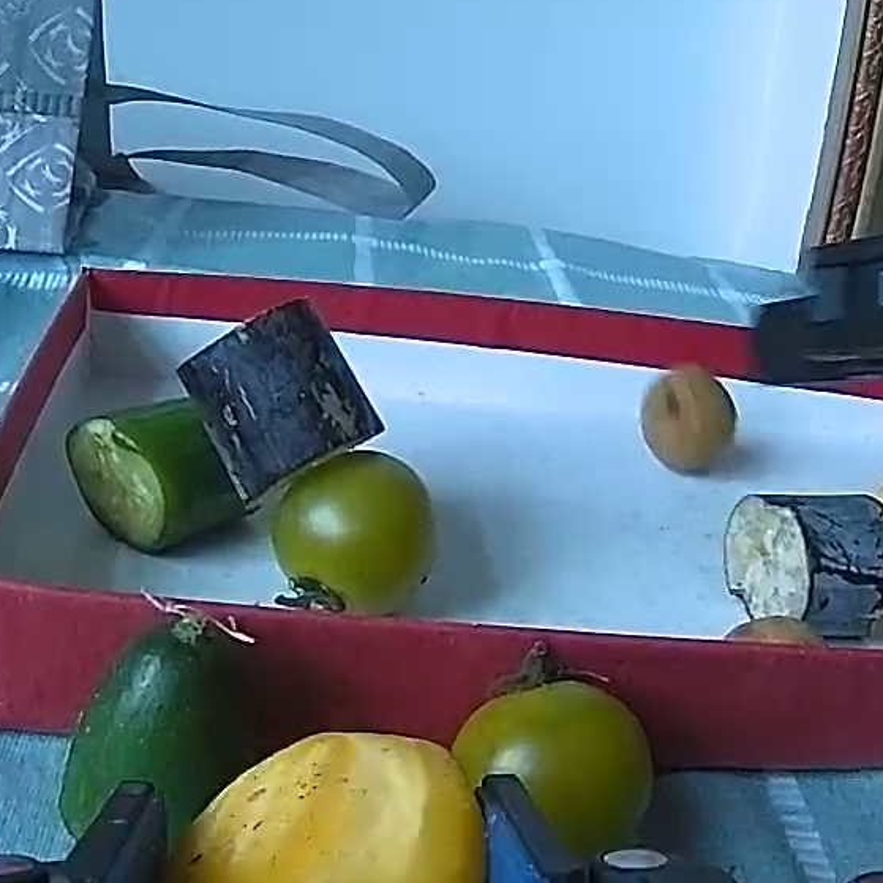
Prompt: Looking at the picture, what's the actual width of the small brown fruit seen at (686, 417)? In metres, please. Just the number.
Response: 0.030

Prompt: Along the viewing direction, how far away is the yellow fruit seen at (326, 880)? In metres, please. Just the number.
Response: 0.125

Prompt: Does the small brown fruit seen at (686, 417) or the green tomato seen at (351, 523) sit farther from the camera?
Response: small brown fruit

